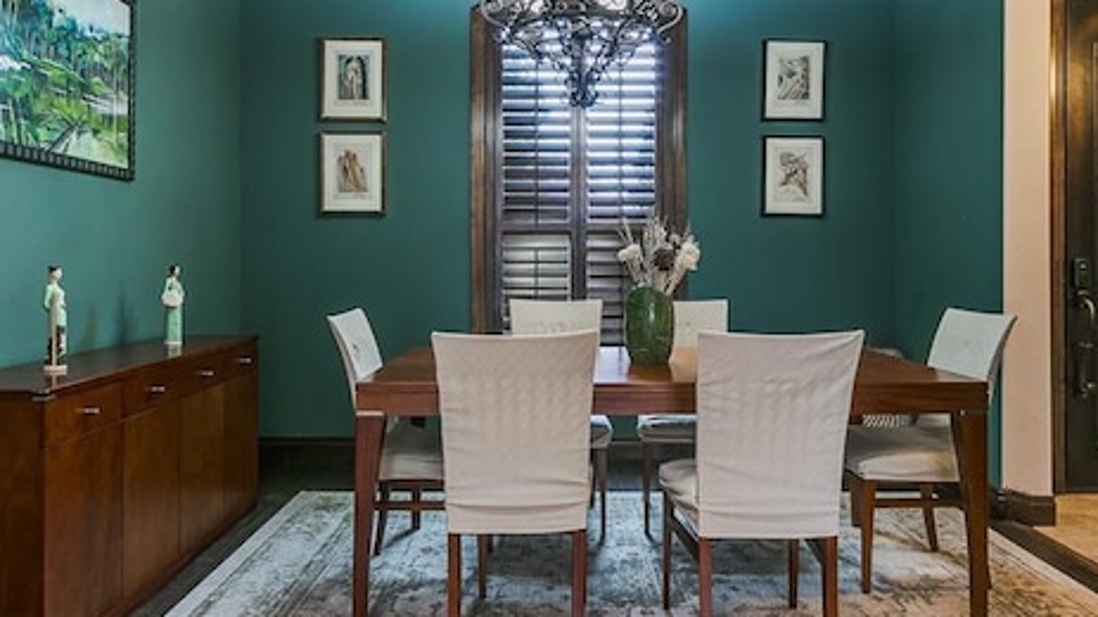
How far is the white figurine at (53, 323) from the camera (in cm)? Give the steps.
Opposite edges: (53, 265), (57, 368)
Actual size ≈ 33.3 cm
Size in the image = √((57 - 53)² + (368 - 265)²) = 103 px
Focal length ≈ 850 px
Distance from the camera = focal length × actual size / size in the image = 850 × 33.3 / 103 = 274.8 cm
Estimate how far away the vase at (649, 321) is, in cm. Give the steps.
Opposite edges: (649, 286), (649, 367)
Actual size ≈ 30.2 cm
Size in the image = 367 - 286 = 81 px
Distance from the camera = focal length × actual size / size in the image = 850 × 30.2 / 81 = 316.9 cm
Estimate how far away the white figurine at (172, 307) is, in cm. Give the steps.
Opposite edges: (172, 264), (172, 350)
Actual size ≈ 36.3 cm
Size in the image = 350 - 264 = 86 px
Distance from the camera = focal length × actual size / size in the image = 850 × 36.3 / 86 = 358.8 cm
